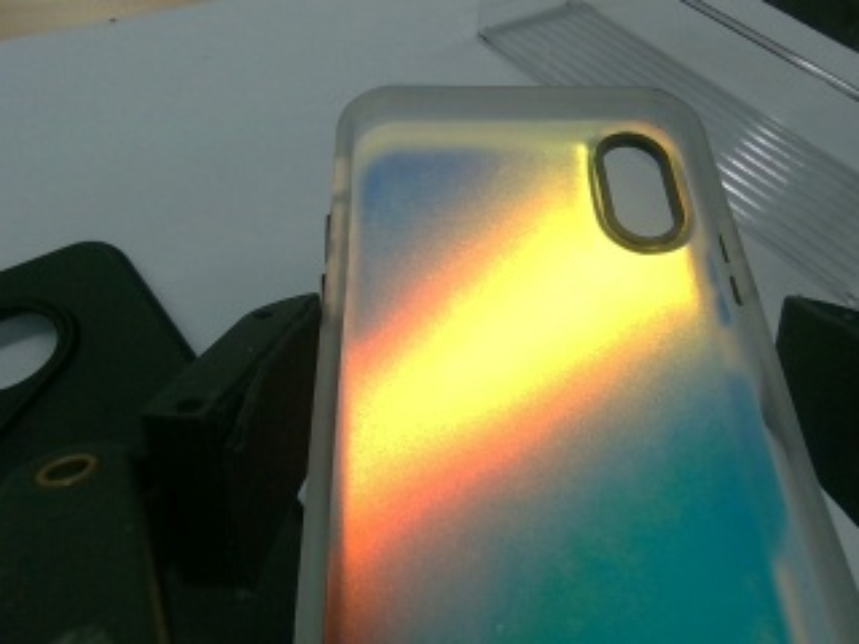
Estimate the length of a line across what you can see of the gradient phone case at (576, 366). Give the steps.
Physical size ~ 6.7 cm
Opposite edges: (320, 366), (777, 366)
Apparent size = 777 - 320 = 457 px
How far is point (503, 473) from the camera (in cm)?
7.8
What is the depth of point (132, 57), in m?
0.275
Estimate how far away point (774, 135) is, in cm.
31.2
